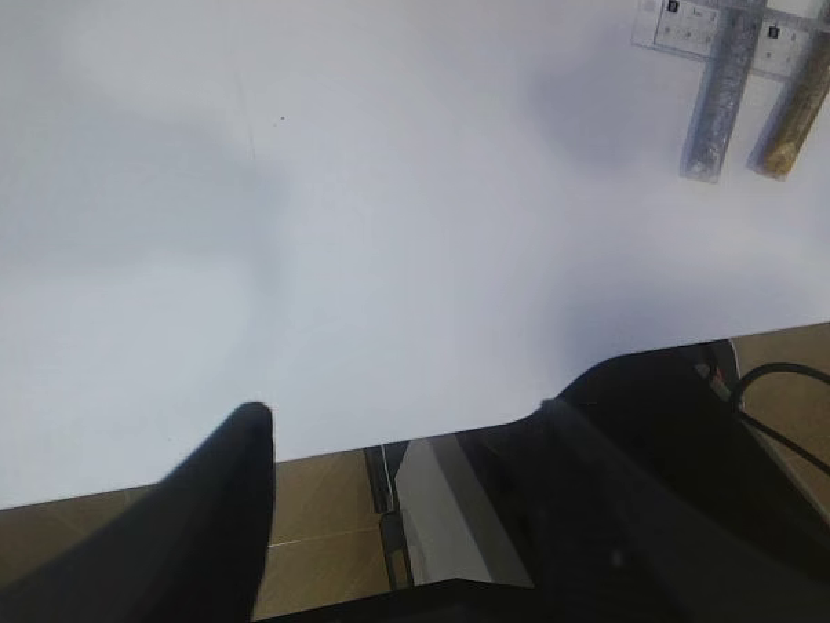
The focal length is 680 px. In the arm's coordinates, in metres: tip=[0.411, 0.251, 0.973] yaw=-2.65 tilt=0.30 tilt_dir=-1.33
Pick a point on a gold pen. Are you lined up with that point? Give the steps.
Gold pen: at (793, 115)
Going straight down, the gripper lands at: (364, 304)
Gap right in the image ≈ 0.204 m
Gap up in the image ≈ 0.091 m
Image right, in the arm's axes = (cos(yaw), sin(yaw)) = (cos(-2.65), sin(-2.65)) = (-0.882, -0.472)
Image up, in the arm's axes = (-sin(yaw), cos(yaw)) = (0.472, -0.882)
Move = gap right × image right + gap up × image up = 0.204 × (-0.882, -0.472) + 0.091 × (0.472, -0.882) = (-0.137, -0.177) m
New position = tip + move = (0.411, 0.251) + (-0.137, -0.177) = (0.274, 0.074) m
Distance to move = √((-0.137)² + (-0.177)²) = 0.224 m
Lined up (within 0.02 m)? 0.224 ≥ 0.02, so no
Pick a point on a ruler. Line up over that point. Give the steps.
Ruler: at (679, 21)
Going straight down, the gripper lands at: (364, 304)
Gap right in the image ≈ 0.150 m
Gap up in the image ≈ 0.135 m
Image right, in the arm's axes = (cos(yaw), sin(yaw)) = (cos(-2.65), sin(-2.65)) = (-0.882, -0.472)
Image up, in the arm's axes = (-sin(yaw), cos(yaw)) = (0.472, -0.882)
Move = gap right × image right + gap up × image up = 0.150 × (-0.882, -0.472) + 0.135 × (0.472, -0.882) = (-0.069, -0.190) m
New position = tip + move = (0.411, 0.251) + (-0.069, -0.190) = (0.342, 0.061) m
Distance to move = √((-0.069)² + (-0.190)²) = 0.202 m
Lined up to begin with (within 0.02 m)? 0.202 ≥ 0.02, so no
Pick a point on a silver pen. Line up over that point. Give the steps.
Silver pen: at (725, 70)
Going straight down, the gripper lands at: (364, 304)
Gap right in the image ≈ 0.171 m
Gap up in the image ≈ 0.112 m
Image right, in the arm's axes = (cos(yaw), sin(yaw)) = (cos(-2.65), sin(-2.65)) = (-0.882, -0.472)
Image up, in the arm's axes = (-sin(yaw), cos(yaw)) = (0.472, -0.882)
Move = gap right × image right + gap up × image up = 0.171 × (-0.882, -0.472) + 0.112 × (0.472, -0.882) = (-0.098, -0.179) m
New position = tip + move = (0.411, 0.251) + (-0.098, -0.179) = (0.313, 0.072) m
Distance to move = √((-0.098)² + (-0.179)²) = 0.204 m
Lined up to begin with (within 0.02 m)? 0.204 ≥ 0.02, so no
